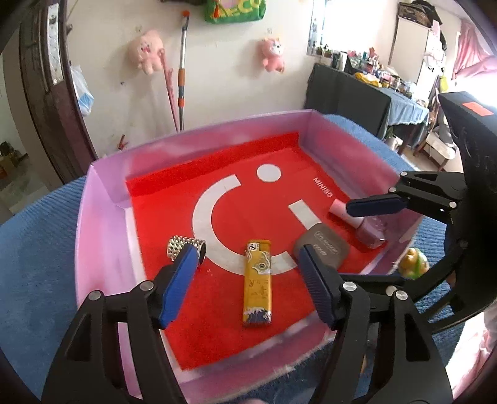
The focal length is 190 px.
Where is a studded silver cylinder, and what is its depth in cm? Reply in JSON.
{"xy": [176, 243], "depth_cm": 15.7}
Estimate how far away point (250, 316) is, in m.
0.127
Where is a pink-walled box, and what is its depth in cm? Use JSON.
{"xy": [109, 264], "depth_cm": 13.6}
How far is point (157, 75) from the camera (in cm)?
80.1
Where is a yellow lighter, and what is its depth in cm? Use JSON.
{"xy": [257, 254], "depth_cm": 16.5}
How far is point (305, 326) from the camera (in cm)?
13.1
